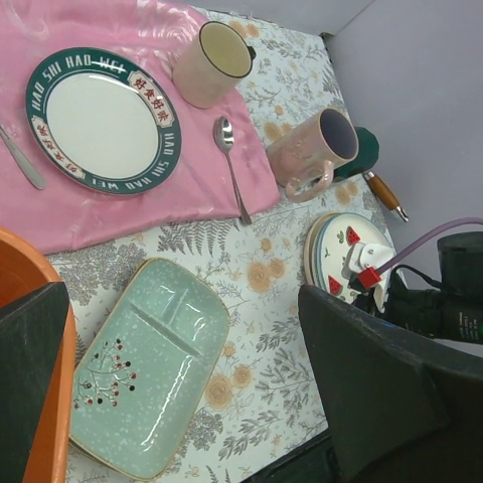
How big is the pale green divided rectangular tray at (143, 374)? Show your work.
Physical span ≈ 21.6 cm
Opposite edges: (101, 460), (193, 276)
Apparent span = √((193 - 101)² + (460 - 276)²) = 206 px
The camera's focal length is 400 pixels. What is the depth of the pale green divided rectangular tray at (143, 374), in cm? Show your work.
Distance from the camera = focal length × physical span / apparent span = 400 × 21.6 / 206 = 41.9 cm
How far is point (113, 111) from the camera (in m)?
0.51
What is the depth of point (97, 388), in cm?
38.8
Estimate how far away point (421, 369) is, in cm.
7.2
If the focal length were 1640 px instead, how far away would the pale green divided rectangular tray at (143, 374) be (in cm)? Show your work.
Distance from the camera = focal length × physical span / apparent span = 1640 × 21.6 / 206 = 172.0 cm
